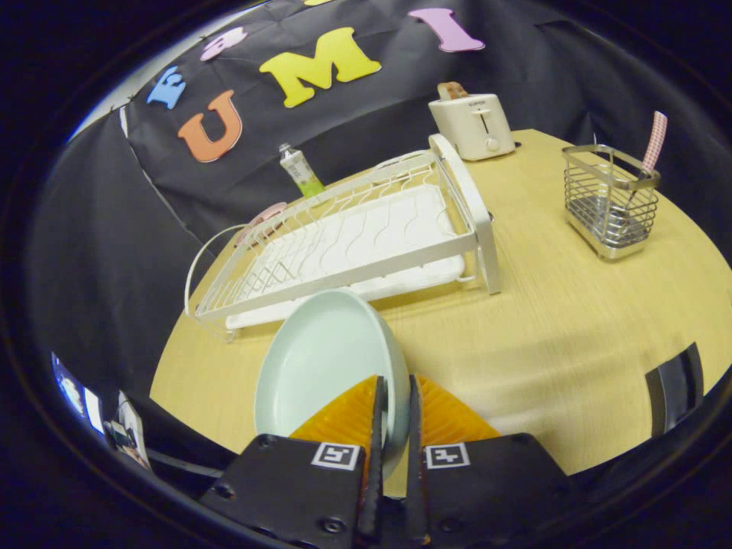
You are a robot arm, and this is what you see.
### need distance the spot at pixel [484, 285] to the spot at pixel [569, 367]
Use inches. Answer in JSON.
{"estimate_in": 4.7}

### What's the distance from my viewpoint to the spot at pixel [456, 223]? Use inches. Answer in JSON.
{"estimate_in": 11.6}

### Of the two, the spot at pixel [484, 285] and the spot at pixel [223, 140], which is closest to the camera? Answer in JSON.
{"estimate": "spot at pixel [484, 285]"}

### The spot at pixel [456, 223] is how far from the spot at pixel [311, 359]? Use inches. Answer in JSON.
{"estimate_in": 9.8}

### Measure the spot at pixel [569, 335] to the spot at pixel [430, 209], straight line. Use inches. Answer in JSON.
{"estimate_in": 10.8}

